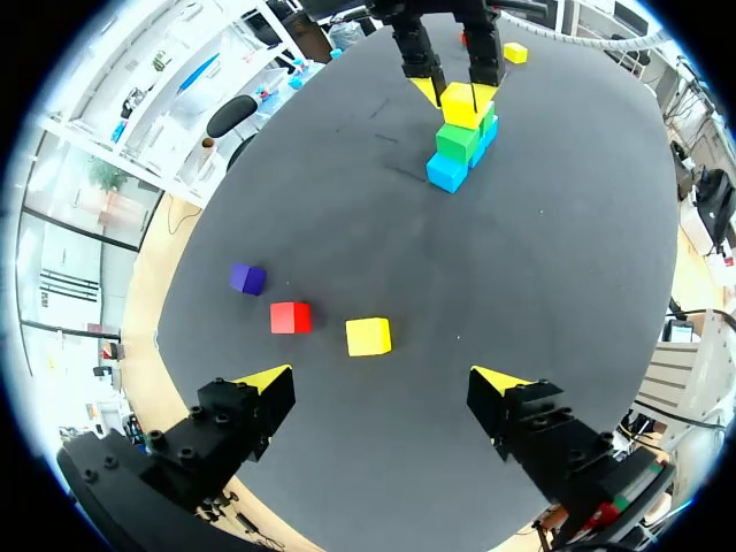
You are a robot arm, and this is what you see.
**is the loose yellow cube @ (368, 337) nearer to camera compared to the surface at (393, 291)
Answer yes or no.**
Yes.

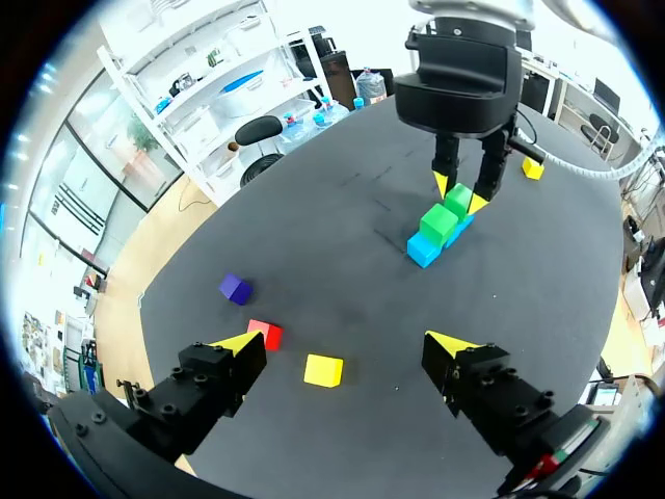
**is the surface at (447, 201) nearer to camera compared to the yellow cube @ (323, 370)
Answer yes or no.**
No.

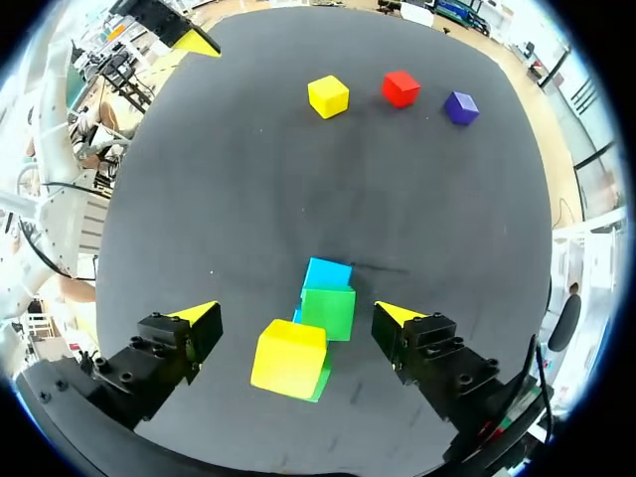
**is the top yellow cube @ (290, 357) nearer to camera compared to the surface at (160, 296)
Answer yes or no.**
Yes.

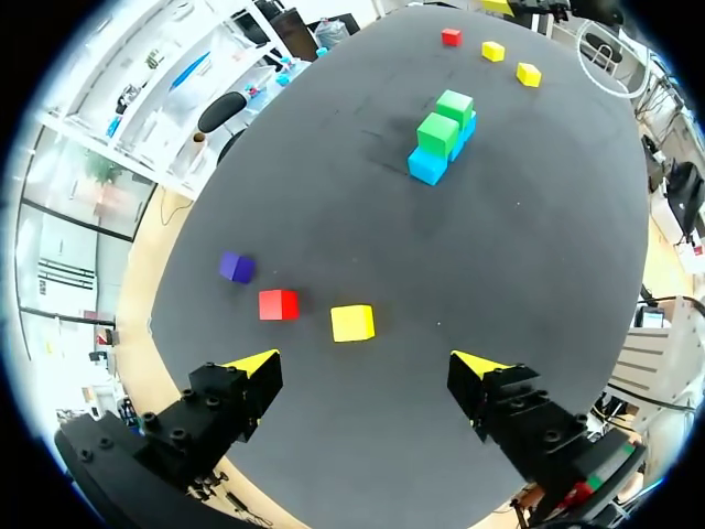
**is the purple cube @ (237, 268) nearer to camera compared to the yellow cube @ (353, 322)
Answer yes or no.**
No.

